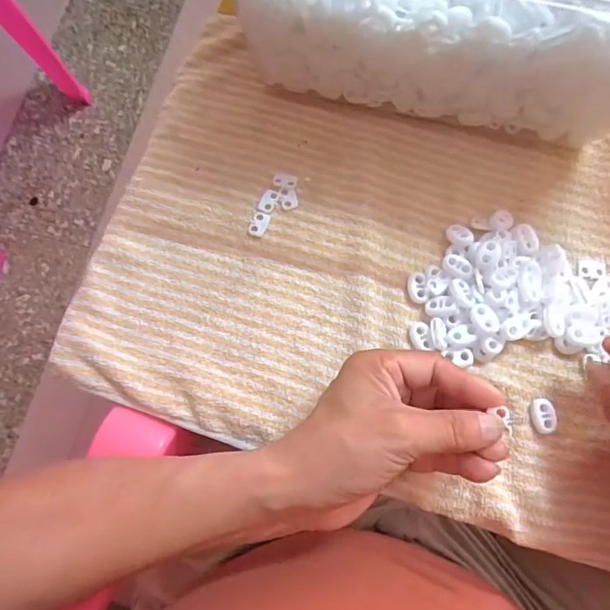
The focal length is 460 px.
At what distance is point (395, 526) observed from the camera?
1.117ft

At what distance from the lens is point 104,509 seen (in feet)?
0.819

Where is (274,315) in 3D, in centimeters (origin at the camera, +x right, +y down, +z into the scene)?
(-2.2, 0.8, 32.9)

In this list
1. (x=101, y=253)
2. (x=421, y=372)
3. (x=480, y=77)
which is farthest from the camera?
(x=101, y=253)

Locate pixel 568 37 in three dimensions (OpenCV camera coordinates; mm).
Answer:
(145, -148, 256)

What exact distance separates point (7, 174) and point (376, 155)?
89.2cm

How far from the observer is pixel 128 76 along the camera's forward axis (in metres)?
0.998

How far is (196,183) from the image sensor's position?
355 millimetres

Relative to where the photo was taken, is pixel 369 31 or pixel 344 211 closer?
pixel 369 31

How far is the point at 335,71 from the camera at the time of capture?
0.324 meters

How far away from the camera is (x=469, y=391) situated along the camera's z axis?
0.260 metres

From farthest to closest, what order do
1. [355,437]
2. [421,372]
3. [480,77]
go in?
1. [480,77]
2. [421,372]
3. [355,437]

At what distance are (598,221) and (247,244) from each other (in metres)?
0.259

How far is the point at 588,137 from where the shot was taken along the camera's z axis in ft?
1.096

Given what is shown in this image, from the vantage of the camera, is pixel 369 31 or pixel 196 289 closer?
pixel 369 31

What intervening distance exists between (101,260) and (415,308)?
9.07 inches

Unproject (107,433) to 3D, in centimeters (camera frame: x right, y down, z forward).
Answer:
(-13.4, 8.7, 31.4)

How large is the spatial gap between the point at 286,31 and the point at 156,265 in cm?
18.1

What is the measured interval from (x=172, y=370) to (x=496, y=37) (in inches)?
11.23

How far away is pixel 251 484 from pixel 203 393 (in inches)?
3.57

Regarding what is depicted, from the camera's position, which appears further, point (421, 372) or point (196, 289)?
point (196, 289)

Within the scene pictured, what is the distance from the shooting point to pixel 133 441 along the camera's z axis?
31.6 centimetres

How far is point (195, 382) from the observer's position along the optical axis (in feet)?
1.030
